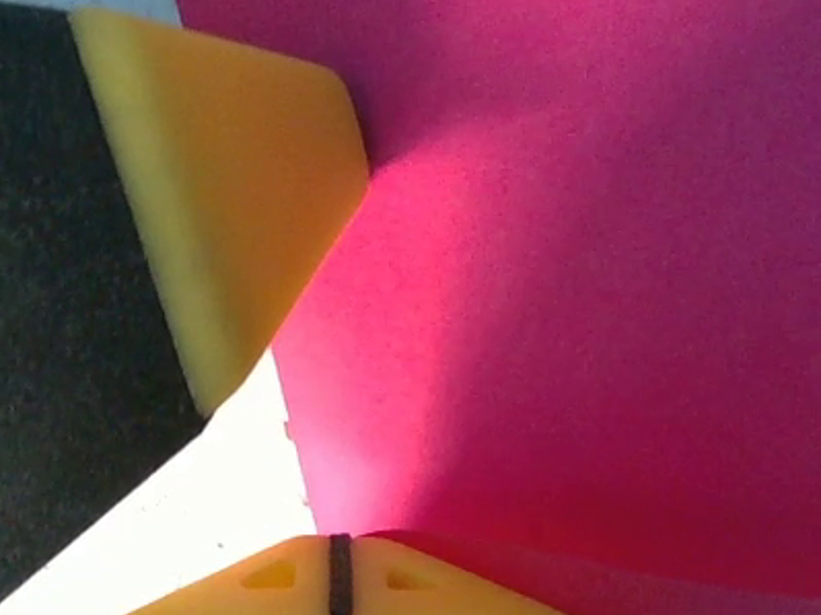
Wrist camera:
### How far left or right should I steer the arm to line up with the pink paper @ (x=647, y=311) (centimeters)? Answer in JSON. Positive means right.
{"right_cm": 3.1}

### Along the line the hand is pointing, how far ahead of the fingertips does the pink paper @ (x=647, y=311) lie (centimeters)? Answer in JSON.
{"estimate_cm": 0.5}

